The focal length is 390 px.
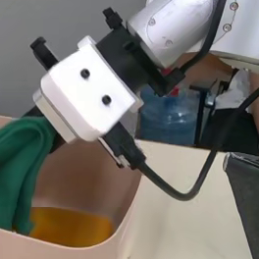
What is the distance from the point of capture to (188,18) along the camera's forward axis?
260mm

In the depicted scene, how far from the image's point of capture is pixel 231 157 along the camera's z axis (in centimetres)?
10.7

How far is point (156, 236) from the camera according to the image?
15.97 inches

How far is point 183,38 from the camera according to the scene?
26.4cm

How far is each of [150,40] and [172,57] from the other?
0.020 meters

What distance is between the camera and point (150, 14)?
0.259 m

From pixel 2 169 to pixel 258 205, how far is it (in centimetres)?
22.0

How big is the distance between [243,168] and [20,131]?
19.2cm

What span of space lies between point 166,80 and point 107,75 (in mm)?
60

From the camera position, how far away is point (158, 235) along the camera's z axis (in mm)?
408

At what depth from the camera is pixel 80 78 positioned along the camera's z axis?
0.218 meters

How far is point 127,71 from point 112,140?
0.051 metres

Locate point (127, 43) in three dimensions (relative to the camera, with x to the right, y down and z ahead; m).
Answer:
(-0.002, -0.057, 0.259)

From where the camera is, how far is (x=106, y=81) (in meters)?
0.225

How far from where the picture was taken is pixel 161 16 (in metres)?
0.258

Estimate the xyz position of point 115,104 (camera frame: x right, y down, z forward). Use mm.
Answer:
(-8, -14, 225)

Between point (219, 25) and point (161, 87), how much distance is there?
0.057m

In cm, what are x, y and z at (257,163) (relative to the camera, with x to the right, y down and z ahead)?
(2.9, 0.8, 9.5)
